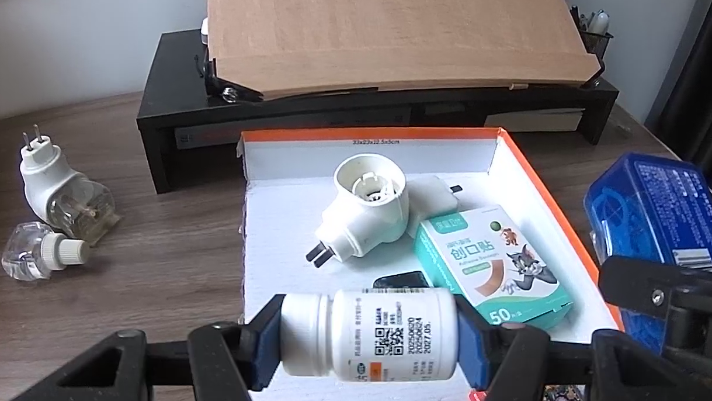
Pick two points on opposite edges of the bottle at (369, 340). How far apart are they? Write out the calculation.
Real size ≈ 2.8 cm
Endpoints: (368, 289), (370, 381)
Size in pixels = √((370 - 368)² + (381 - 289)²) = 92 px
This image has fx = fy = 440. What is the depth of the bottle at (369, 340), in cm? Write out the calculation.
Distance from the camera = focal length × real size / size in pixels = 440 × 2.8 / 92 = 13.4 cm
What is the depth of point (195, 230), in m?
0.324
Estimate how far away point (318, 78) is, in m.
0.320
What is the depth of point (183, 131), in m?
0.384
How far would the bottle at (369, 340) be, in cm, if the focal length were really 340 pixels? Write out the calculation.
Distance from the camera = focal length × real size / size in pixels = 340 × 2.8 / 92 = 10.3 cm
